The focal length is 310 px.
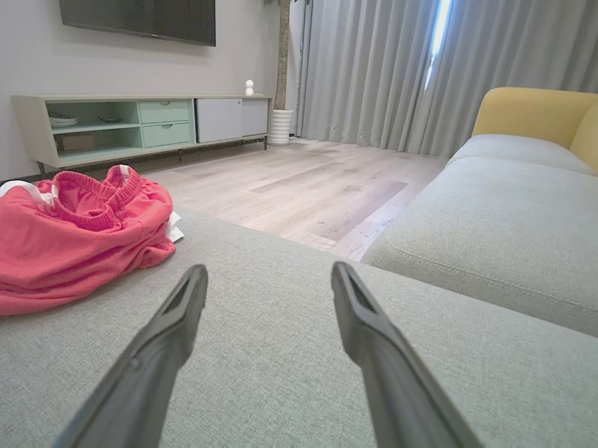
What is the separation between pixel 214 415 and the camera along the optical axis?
0.592 ft

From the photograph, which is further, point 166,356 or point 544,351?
point 544,351

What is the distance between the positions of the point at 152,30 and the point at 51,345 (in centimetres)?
250.4

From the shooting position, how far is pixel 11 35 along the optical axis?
150.7 cm

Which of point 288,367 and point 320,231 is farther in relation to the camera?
point 320,231

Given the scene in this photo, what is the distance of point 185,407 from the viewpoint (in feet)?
0.601

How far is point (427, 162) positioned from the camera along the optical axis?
307.2 centimetres

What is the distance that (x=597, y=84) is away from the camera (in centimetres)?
268.2

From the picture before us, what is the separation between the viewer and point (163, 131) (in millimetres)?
2073

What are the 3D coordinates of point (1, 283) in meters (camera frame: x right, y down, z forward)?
(-0.259, 0.051, 0.233)

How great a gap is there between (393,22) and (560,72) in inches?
59.55

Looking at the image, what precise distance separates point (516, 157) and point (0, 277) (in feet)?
5.500

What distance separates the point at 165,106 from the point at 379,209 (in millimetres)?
1541

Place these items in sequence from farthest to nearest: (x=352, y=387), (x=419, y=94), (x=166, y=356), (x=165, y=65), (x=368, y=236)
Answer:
1. (x=419, y=94)
2. (x=165, y=65)
3. (x=368, y=236)
4. (x=352, y=387)
5. (x=166, y=356)

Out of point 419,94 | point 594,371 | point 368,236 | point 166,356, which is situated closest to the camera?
point 166,356

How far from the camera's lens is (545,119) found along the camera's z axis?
2.193m

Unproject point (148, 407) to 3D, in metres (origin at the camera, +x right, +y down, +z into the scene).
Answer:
(-0.032, 0.039, 0.058)

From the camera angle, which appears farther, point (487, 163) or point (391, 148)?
point (391, 148)

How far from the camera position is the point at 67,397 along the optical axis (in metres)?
0.181

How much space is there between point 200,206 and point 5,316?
1.360 m

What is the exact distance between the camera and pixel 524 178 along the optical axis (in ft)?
3.203

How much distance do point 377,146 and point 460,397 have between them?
3658 millimetres

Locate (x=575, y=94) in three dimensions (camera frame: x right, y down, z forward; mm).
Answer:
(1769, -829, 2143)
